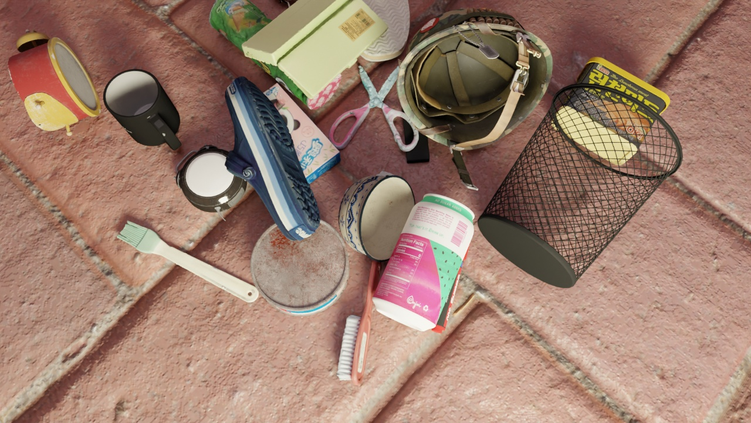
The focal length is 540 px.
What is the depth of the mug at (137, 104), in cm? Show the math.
Endpoints: (115, 75), (178, 148)
Real size ≈ 13.9 cm
Apparent size = √((178 − 115)² + (148 − 75)²) = 96 px
Depth = focal length × real size ÷ apparent size = 540 × 13.9 ÷ 96 = 78.2 cm
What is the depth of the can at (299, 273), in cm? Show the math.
Endpoints: (250, 268), (348, 268)
Real size ≈ 13.4 cm
Apparent size = 348 − 250 = 98 px
Depth = focal length × real size ÷ apparent size = 540 × 13.4 ÷ 98 = 73.8 cm
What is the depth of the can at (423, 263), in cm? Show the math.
Endpoints: (448, 197), (406, 326)
Real size ≈ 17.8 cm
Apparent size = √((448 − 406)² + (326 − 197)²) = 136 px
Depth = focal length × real size ÷ apparent size = 540 × 17.8 ÷ 136 = 70.7 cm
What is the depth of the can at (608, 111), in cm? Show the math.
Endpoints: (638, 77), (588, 152)
Real size ≈ 13.4 cm
Apparent size = √((638 − 588)² + (152 − 77)²) = 90 px
Depth = focal length × real size ÷ apparent size = 540 × 13.4 ÷ 90 = 80.4 cm
